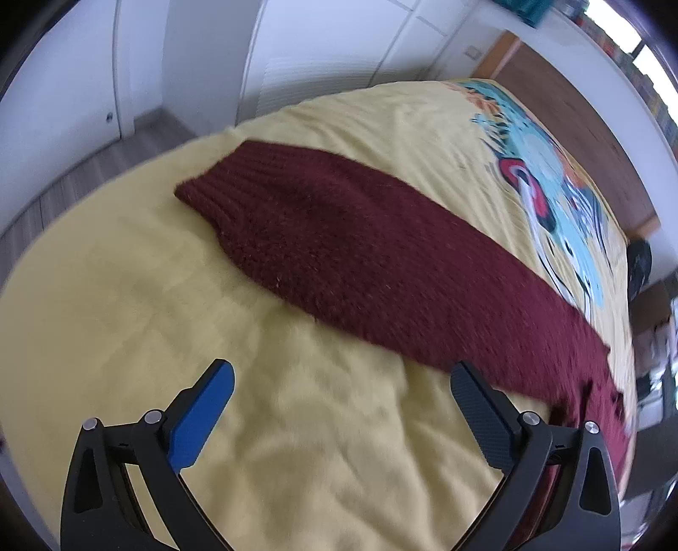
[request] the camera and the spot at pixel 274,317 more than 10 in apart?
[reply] no
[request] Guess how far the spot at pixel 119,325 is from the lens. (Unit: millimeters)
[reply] 110 mm
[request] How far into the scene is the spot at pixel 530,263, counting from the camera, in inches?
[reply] 10.4 in
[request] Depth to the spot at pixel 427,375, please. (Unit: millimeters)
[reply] 161 mm
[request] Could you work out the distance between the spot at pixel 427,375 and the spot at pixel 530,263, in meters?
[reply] 0.226 m
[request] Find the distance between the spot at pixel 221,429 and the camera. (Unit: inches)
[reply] 4.3 in
